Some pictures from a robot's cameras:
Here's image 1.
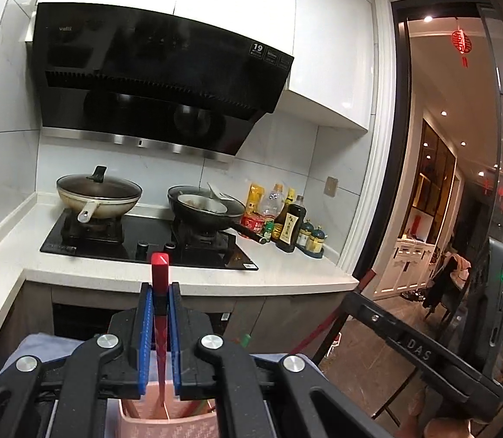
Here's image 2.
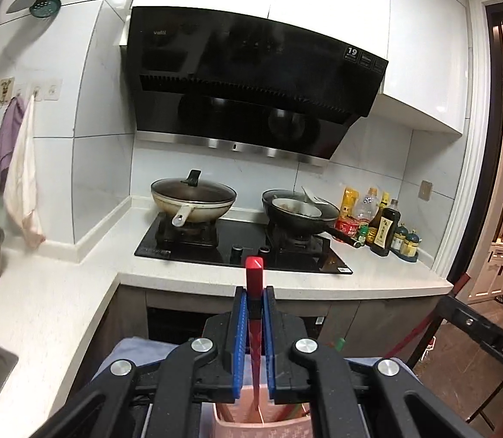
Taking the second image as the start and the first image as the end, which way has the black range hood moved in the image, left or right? left
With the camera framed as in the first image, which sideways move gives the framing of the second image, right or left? left
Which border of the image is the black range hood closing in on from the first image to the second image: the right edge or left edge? right edge
